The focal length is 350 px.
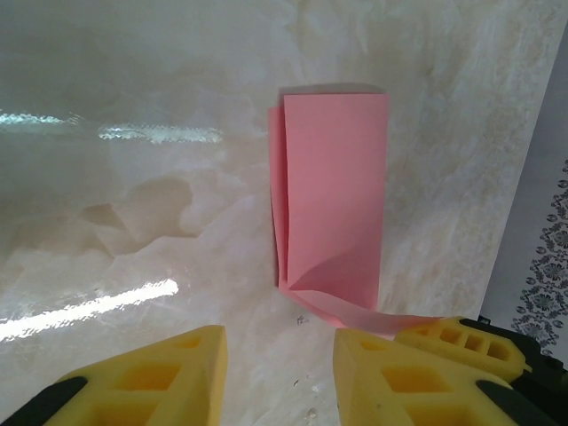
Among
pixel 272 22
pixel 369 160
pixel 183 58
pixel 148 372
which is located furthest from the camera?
pixel 369 160

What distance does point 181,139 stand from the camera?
130 mm

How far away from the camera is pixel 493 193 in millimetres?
451

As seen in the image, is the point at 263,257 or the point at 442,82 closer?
the point at 263,257

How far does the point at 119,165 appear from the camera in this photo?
0.12 metres

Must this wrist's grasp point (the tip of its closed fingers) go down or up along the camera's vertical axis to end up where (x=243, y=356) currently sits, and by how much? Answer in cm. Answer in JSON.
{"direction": "down", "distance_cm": 4.2}

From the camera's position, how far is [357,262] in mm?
243

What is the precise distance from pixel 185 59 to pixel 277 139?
0.06m

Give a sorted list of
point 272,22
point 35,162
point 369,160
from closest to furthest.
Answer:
point 35,162 < point 272,22 < point 369,160

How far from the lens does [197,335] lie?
8.3 cm

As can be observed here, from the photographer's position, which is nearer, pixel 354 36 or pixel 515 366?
pixel 515 366

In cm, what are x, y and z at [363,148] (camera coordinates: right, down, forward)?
(5.2, -4.1, 21.4)

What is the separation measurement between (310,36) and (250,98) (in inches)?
1.74

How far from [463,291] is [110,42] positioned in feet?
1.67

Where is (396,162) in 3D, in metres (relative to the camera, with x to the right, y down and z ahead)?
(0.084, -0.038, 0.248)

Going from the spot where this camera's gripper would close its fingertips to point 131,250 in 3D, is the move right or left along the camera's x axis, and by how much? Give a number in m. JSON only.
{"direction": "left", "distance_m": 0.055}

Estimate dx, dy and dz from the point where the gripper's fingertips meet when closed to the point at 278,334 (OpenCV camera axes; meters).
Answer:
(-0.001, 0.036, 0.112)

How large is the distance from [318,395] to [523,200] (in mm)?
564

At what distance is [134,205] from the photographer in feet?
0.41

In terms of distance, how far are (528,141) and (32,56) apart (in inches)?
23.79

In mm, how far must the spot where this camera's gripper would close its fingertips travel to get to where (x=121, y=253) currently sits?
69

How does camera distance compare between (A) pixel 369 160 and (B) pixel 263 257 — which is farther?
(A) pixel 369 160

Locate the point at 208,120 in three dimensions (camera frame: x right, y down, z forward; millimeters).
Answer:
(-27, -37, 135)

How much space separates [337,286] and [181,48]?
0.552 feet

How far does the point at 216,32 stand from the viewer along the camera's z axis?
12.8 cm

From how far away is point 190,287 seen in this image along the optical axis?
0.498 feet

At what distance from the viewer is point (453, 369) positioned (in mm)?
67
